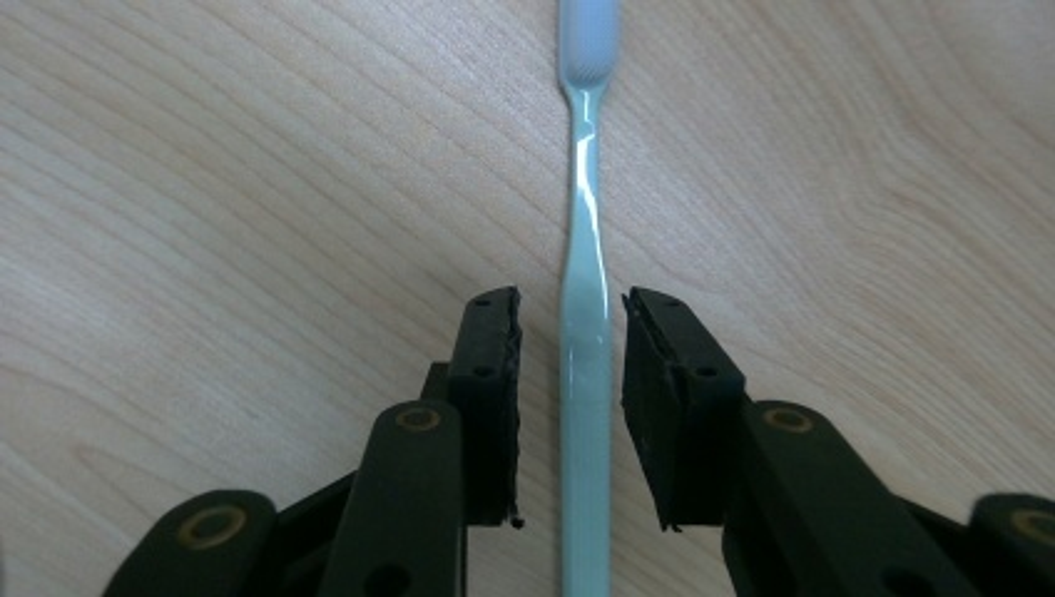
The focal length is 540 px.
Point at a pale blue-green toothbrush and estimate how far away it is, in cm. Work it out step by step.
Pixel: (585, 249)
Edges: (561, 298), (608, 298)
Size in the image = 608 - 561 = 47 px
Physical size: about 1.2 cm
Depth = focal length * physical size / size in the image = 540 * 1.2 / 47 = 13.8 cm
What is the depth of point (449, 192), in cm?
13.0
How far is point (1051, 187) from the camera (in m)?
0.138
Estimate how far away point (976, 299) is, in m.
0.142
